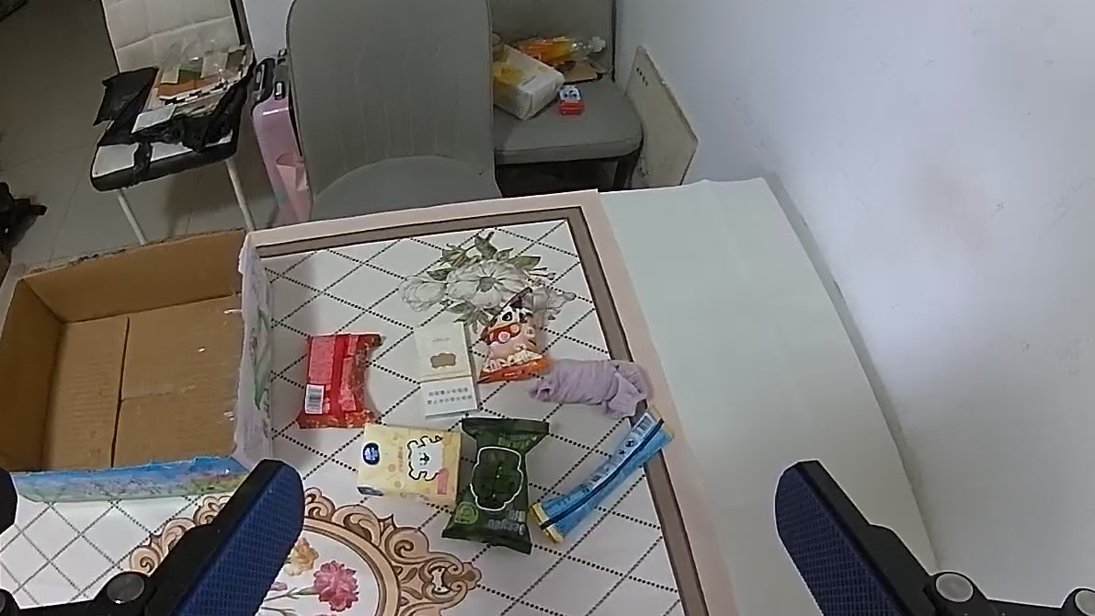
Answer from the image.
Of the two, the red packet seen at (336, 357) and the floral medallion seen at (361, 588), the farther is the red packet.
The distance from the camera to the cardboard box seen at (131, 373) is 554 mm.
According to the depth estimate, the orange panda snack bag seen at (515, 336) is 595 mm from the camera.
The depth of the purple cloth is 578 mm.
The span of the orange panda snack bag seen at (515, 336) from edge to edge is 61 mm.
